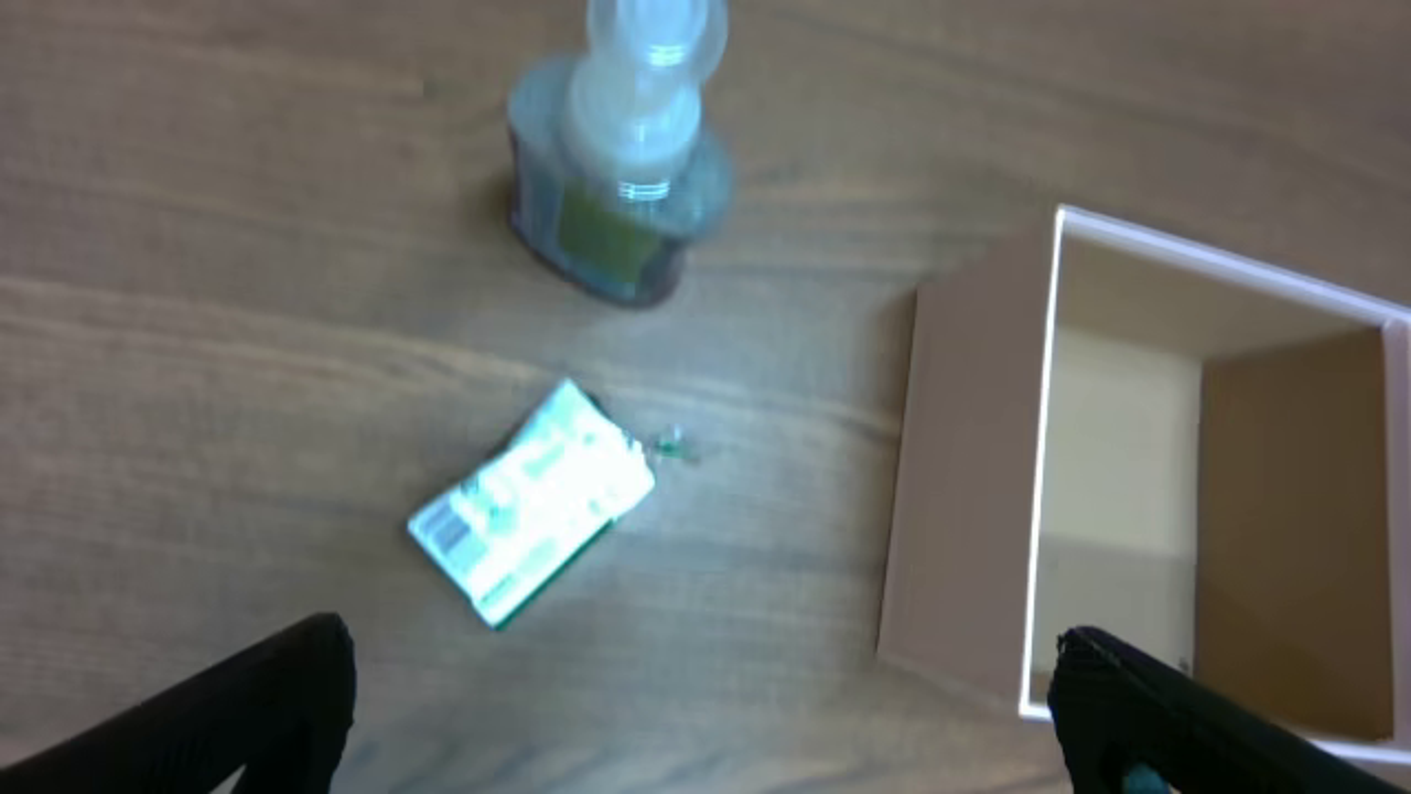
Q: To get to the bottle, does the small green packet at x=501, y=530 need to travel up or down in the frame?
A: Up.
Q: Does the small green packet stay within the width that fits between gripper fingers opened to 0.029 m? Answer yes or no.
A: No.
